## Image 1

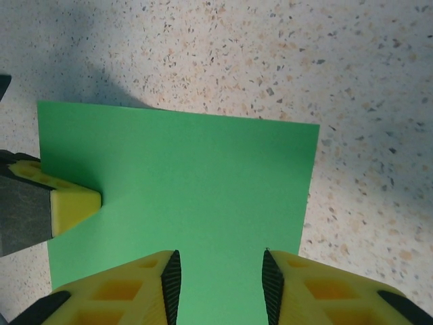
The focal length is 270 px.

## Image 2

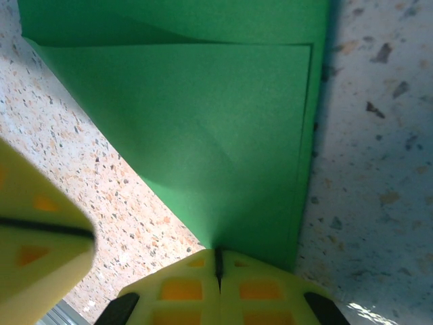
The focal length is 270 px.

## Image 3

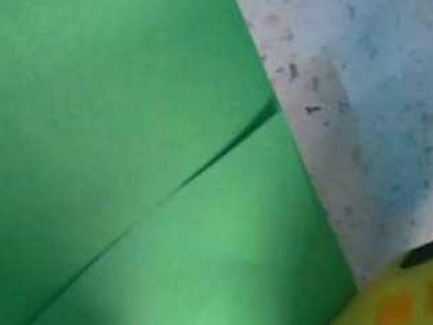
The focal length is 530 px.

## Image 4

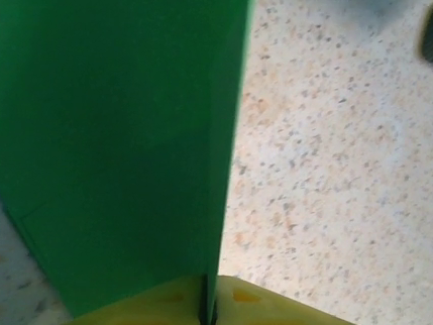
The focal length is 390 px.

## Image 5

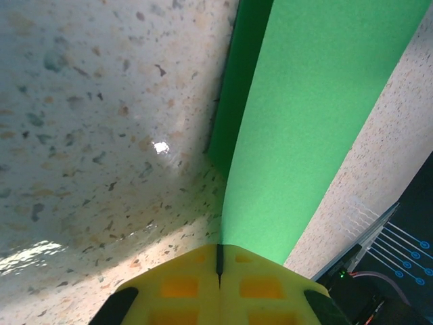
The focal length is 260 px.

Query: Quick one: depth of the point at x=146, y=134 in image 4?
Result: around 9.9 cm
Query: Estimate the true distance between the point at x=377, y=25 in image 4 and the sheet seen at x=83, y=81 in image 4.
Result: around 15.0 cm
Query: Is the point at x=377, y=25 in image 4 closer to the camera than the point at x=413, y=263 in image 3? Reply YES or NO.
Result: NO
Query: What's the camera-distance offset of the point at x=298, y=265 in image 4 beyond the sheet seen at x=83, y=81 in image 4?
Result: around 7.0 cm
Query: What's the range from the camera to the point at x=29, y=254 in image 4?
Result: around 8.5 cm
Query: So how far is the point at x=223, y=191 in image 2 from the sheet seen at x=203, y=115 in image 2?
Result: around 2.3 cm
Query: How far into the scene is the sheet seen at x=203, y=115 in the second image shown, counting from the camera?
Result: around 6.9 cm
